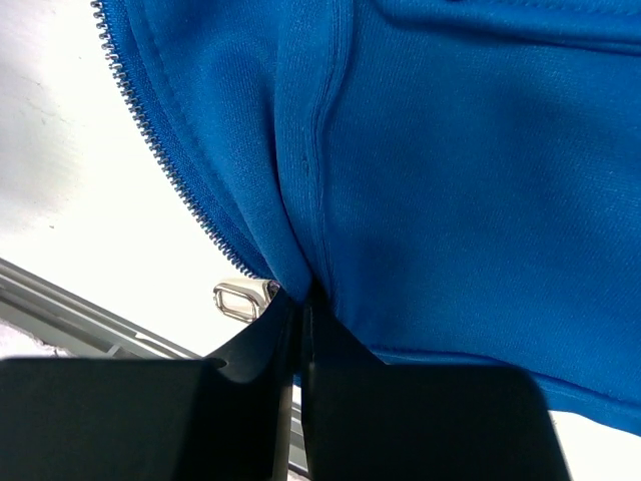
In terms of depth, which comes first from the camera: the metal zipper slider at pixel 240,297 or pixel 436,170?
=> Pixel 436,170.
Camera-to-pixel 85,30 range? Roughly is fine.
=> 134 mm.
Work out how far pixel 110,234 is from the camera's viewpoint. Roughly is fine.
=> 176 mm.
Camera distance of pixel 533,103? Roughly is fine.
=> 109 mm.
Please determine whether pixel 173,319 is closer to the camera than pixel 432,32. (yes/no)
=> No.
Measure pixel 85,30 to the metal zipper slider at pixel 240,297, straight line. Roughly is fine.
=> 114 mm.
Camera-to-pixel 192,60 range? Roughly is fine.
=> 123 mm.
